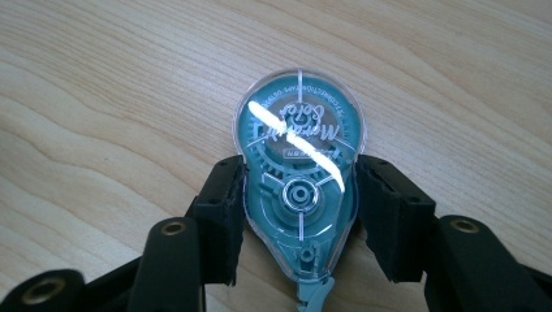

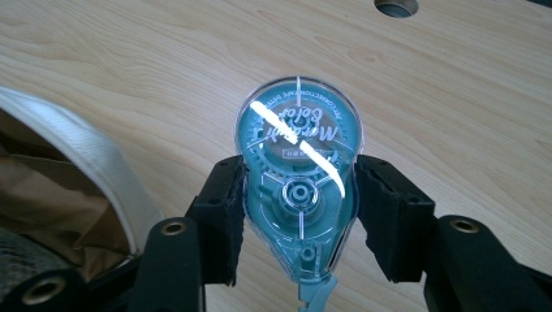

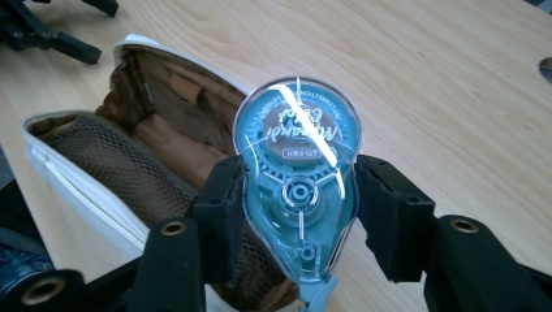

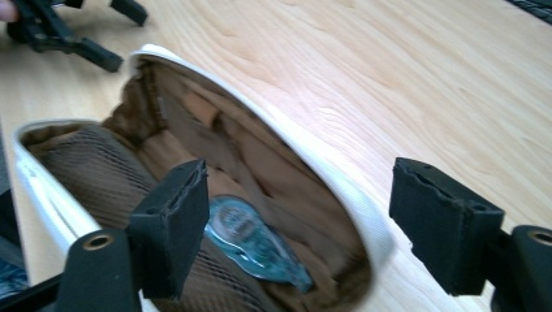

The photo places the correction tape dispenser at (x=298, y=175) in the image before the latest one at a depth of 3.5 inches.
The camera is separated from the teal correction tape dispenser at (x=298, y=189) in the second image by 3.4 inches.
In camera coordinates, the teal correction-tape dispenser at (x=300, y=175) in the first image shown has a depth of 3.5 inches.
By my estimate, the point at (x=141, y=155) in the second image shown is 9.2 inches from the camera.
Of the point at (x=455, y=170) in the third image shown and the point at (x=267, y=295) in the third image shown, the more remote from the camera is the point at (x=455, y=170) in the third image shown.
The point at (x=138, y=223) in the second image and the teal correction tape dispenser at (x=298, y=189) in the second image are 4.3 inches apart.
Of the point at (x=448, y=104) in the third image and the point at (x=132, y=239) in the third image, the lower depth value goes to the point at (x=132, y=239) in the third image.
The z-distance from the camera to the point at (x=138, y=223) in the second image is 6.0 inches.
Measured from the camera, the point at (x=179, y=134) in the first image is 4.9 inches away.
